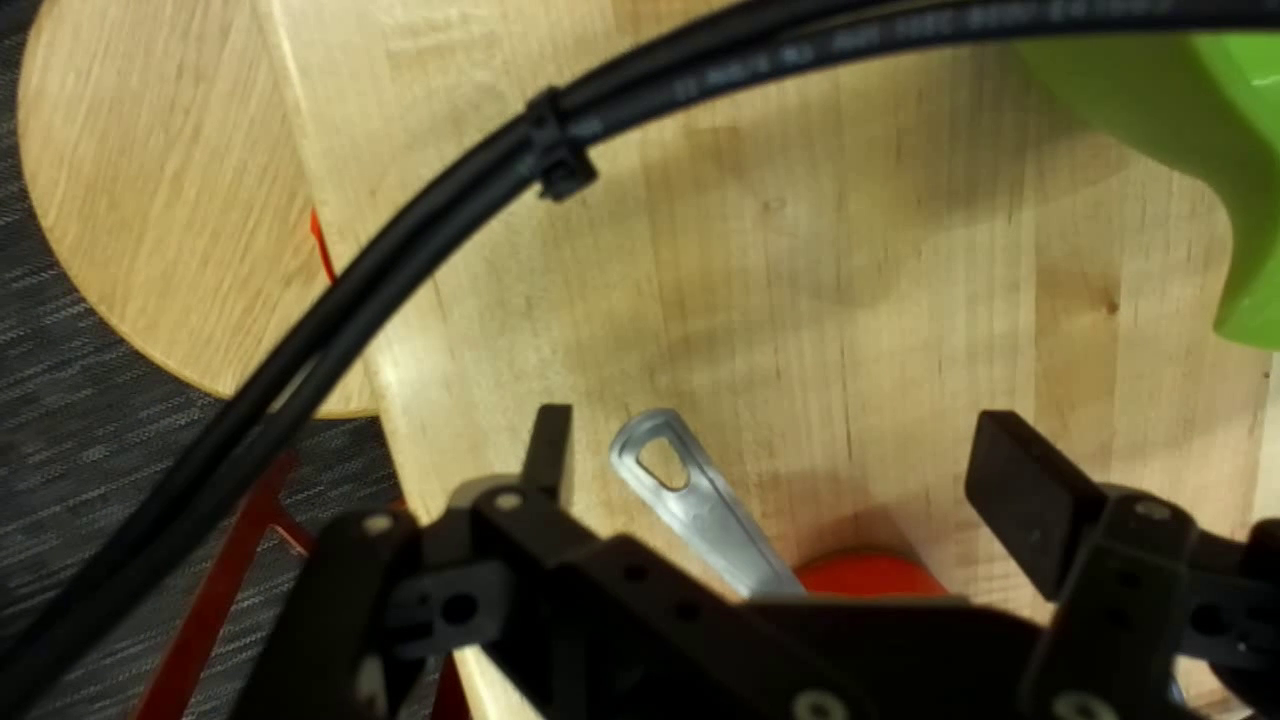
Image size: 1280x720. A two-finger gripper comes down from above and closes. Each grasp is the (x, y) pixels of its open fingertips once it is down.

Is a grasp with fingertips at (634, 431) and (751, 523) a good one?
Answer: No

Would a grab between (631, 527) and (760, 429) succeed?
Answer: Yes

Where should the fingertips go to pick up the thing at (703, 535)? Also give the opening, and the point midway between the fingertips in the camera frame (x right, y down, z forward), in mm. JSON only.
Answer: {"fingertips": [[630, 517], [752, 435]], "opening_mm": 41, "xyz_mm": [14, 33, 205]}

